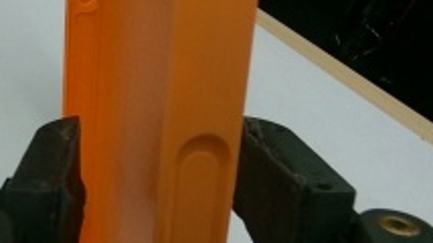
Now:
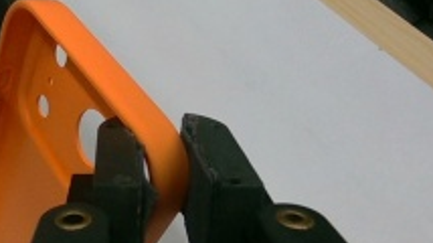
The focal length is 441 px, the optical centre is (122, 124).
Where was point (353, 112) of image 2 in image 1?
[410, 188]
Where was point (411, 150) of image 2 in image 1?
out of view
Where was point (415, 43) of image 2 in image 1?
out of view
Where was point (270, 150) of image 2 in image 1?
hidden
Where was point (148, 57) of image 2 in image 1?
hidden
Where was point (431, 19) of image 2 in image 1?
hidden
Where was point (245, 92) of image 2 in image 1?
hidden
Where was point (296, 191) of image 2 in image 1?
out of view
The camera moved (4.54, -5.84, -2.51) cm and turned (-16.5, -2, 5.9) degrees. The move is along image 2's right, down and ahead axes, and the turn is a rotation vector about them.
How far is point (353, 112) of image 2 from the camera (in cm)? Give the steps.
Match in image 1: (410, 188)
Lens distortion: small
Without the rotation = (410, 188) rotated by (16.5, 2, -5.9) degrees = (434, 28)
Disparity in y = 28 − 112 = -84 px
Pixels from centre = 28 − 124 = -96 px
Depth = (focal length × move down − pixels from centre × move ahead) ÷ disparity = (441 × (-5.84) − (-96) × (-2.51)) ÷ (-84) = (-2575.44 − 240.96) ÷ (-84) = -2816.4 ÷ (-84) = 33.5 cm
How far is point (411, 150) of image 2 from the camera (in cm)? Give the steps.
Match in image 1: out of view, so can't triangulate
Estimated depth ≈ 32.1 cm
